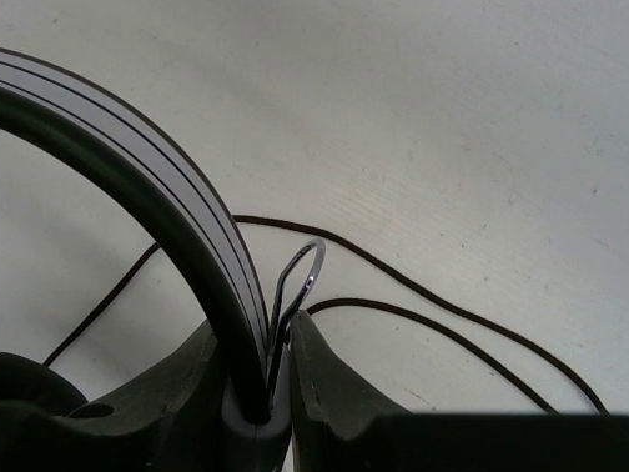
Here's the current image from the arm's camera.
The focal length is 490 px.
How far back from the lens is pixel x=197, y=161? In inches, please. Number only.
12.0
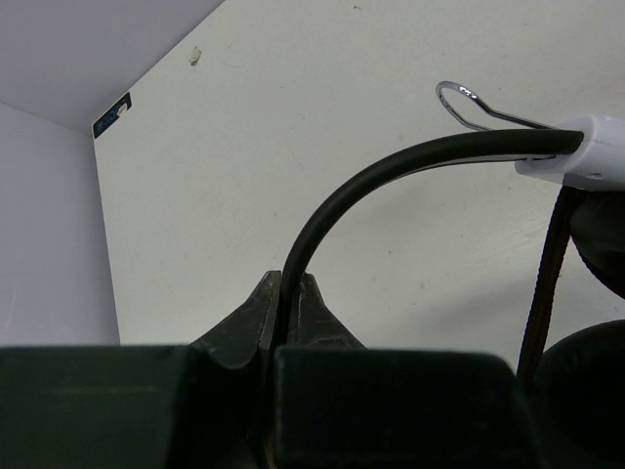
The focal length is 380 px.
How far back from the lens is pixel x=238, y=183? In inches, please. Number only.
19.7
